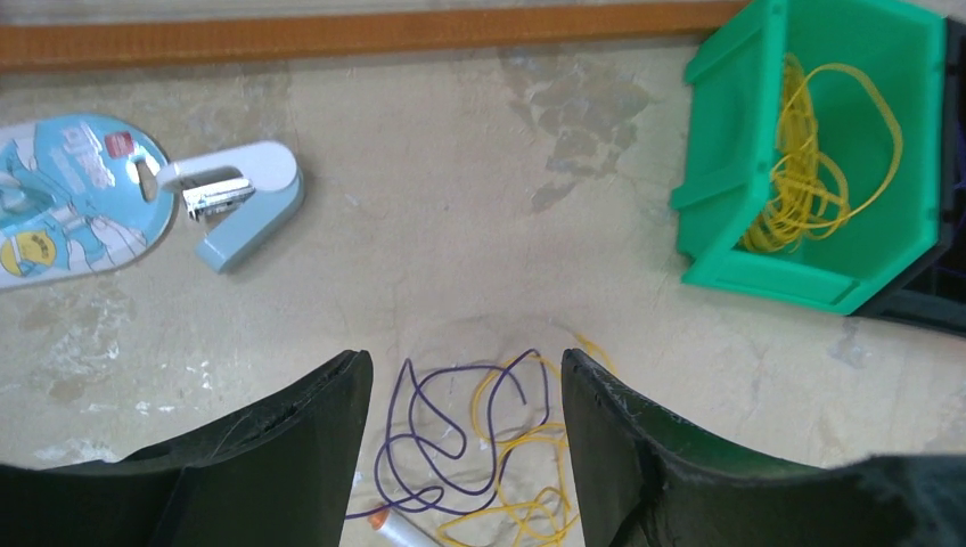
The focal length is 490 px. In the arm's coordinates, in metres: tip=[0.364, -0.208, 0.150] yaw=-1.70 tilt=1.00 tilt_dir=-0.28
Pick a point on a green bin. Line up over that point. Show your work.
Green bin: at (876, 34)
Going straight down, the gripper lands at: (419, 357)
Offset right in the image ~ 0.264 m
Offset up in the image ~ 0.196 m
Image right, in the arm's axes = (cos(yaw), sin(yaw)) = (cos(-1.70), sin(-1.70)) = (-0.129, -0.992)
Image up, in the arm's axes = (-sin(yaw), cos(yaw)) = (0.992, -0.129)
Move = offset right * image right + offset up * image up = 0.264 * (-0.129, -0.992) + 0.196 * (0.992, -0.129) = (0.160, -0.287) m
Target = tip + move = (0.364, -0.208) + (0.160, -0.287) = (0.524, -0.495) m
Length of the move = sqrt(0.160**2 + (-0.287)**2) = 0.329 m
Lined up to begin with (within 0.02 m)? 0.329 >= 0.02, so no
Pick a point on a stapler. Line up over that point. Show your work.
Stapler: at (239, 181)
Going straight down, the gripper lands at: (419, 357)
Offset right in the image ~ -0.095 m
Offset up in the image ~ 0.085 m
Image right, in the arm's axes = (cos(yaw), sin(yaw)) = (cos(-1.70), sin(-1.70)) = (-0.129, -0.992)
Image up, in the arm's axes = (-sin(yaw), cos(yaw)) = (0.992, -0.129)
Move = offset right * image right + offset up * image up = -0.095 * (-0.129, -0.992) + 0.085 * (0.992, -0.129) = (0.097, 0.083) m
Target = tip + move = (0.364, -0.208) + (0.097, 0.083) = (0.461, -0.125) m
Length of the move = sqrt(0.097**2 + 0.083**2) = 0.128 m
Lined up to begin with (within 0.02 m)? 0.128 >= 0.02, so no
